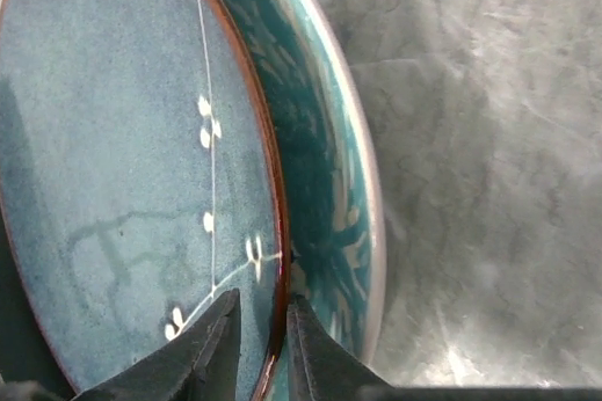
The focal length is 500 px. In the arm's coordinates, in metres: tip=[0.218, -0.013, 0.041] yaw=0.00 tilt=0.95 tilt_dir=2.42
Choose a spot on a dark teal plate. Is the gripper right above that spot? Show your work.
Dark teal plate: pixel (140, 179)
Going straight down, the gripper lands at: (263, 302)
Offset right in the picture ≈ -0.075 m
Offset up in the picture ≈ 0.026 m
Picture right, in the arm's axes = (cos(yaw), sin(yaw)) = (cos(0.00), sin(0.00)) = (1.000, 0.000)
Picture up, in the arm's axes = (-sin(yaw), cos(yaw)) = (0.000, 1.000)
Move = offset right · picture right + offset up · picture up = -0.075 · (1.000, 0.000) + 0.026 · (0.000, 1.000) = (-0.075, 0.026) m
Target = tip + move = (0.218, -0.013) + (-0.075, 0.026) = (0.143, 0.013) m
Length of the move = √((-0.075)² + 0.026²) = 0.079 m
Lined up (within 0.02 m)? 0.079 ≥ 0.02, so no
